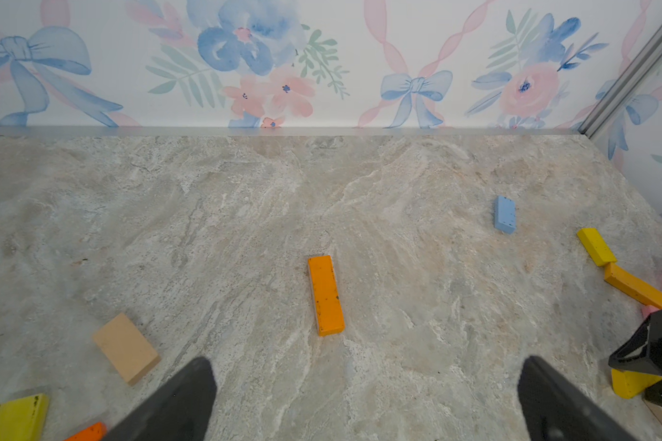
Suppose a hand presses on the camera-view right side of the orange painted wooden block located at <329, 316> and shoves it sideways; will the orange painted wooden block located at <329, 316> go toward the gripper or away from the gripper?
Away from the gripper.
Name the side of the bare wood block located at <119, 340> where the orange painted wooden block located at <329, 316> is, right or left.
Right.
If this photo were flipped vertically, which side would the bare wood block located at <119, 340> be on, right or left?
Left.
